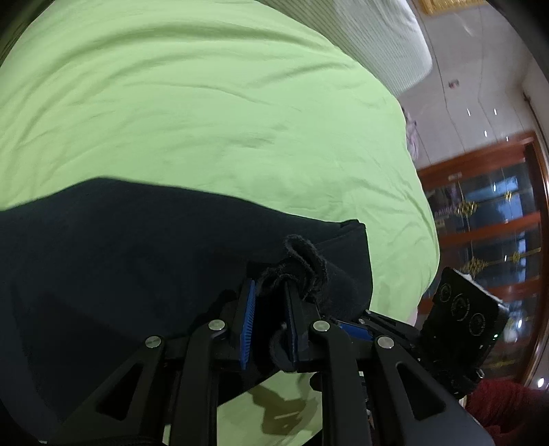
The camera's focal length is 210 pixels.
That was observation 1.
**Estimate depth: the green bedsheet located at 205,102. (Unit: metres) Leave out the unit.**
0.187

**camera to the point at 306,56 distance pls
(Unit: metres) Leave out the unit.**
0.315

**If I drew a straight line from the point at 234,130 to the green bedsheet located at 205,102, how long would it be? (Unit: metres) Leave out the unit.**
0.046

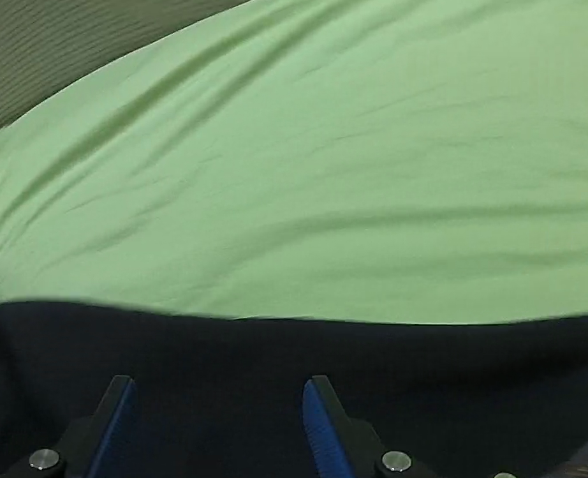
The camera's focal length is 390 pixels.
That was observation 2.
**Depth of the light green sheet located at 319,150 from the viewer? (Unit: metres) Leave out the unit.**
0.260

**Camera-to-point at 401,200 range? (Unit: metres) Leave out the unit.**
0.220

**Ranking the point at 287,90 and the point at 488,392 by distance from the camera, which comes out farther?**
point at 287,90

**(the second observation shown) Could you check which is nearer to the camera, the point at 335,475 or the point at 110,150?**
point at 335,475

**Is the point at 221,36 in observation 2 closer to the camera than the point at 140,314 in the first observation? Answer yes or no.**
No

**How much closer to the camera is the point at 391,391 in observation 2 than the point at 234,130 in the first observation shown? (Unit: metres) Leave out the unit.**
0.034

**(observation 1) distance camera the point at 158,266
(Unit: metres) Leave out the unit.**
0.121

